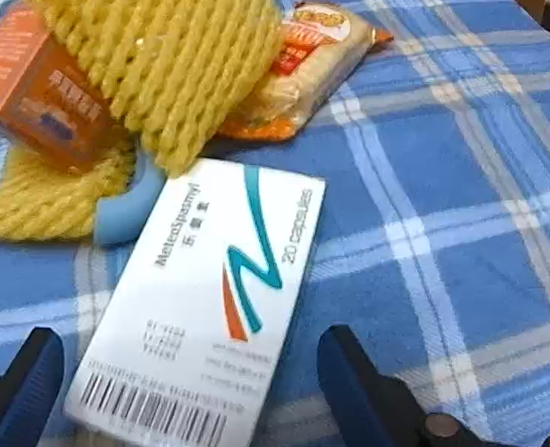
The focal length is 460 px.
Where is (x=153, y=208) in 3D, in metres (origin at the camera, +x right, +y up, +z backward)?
(-0.040, 0.005, -0.147)

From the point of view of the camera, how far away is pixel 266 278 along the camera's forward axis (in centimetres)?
12.1

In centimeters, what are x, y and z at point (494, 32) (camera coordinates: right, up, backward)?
(12.6, 10.2, -21.9)

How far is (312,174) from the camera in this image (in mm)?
165

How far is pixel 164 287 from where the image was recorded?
0.393ft

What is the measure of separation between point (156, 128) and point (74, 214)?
4.1cm

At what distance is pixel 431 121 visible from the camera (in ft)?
0.584

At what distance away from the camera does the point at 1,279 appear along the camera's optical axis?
14.6cm

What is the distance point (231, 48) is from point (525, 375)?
0.459 ft

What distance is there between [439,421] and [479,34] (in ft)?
0.695

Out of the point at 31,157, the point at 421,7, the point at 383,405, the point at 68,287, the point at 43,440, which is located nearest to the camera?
the point at 383,405

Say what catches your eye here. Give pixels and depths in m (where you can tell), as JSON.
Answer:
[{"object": "orange carton", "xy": [37, 97], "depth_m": 0.125}, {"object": "yellow foam fruit net", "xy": [157, 26]}, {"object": "snack packet", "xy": [307, 64], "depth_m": 0.176}, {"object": "white capsule box", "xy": [210, 311], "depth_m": 0.115}]

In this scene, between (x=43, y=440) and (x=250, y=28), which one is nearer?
(x=43, y=440)

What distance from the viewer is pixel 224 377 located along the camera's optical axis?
10.5 centimetres

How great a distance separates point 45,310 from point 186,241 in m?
0.058

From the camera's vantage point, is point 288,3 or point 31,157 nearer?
point 31,157

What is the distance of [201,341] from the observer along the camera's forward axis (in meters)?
0.110

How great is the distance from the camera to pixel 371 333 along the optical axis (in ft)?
0.428
